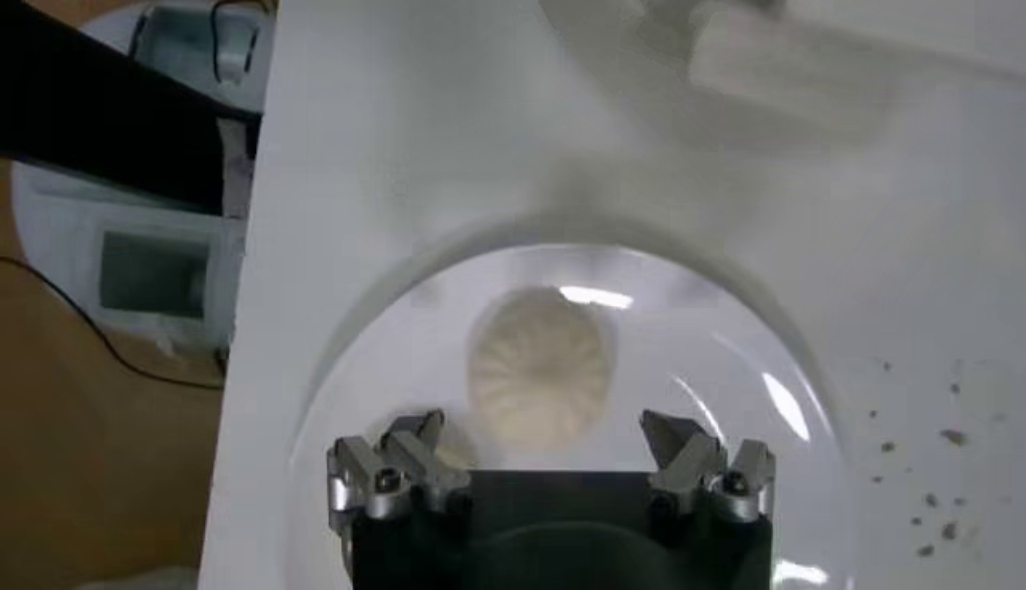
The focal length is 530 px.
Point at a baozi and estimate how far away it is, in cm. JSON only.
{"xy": [542, 367], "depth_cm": 31.3}
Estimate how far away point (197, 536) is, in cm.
101.2
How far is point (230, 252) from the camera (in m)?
0.821
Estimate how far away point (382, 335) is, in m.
0.297
